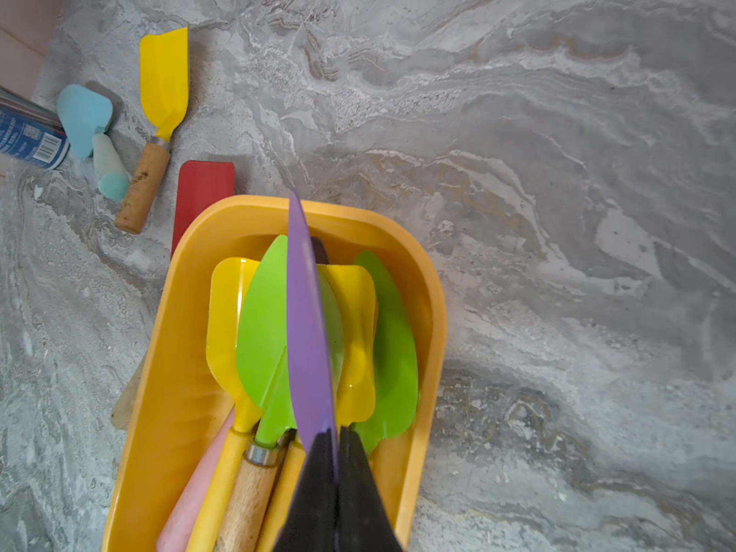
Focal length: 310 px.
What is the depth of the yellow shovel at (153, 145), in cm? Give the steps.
Actual size ~ 18.0 cm
Edges: (142, 229), (169, 31)
Apparent size = sqrt((169 - 142)**2 + (229 - 31)**2) = 200 px
Depth = focal length * actual size / apparent size = 310 * 18.0 / 200 = 27.9 cm
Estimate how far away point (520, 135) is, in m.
0.186
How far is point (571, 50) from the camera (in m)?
0.182
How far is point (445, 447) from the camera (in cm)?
17.9
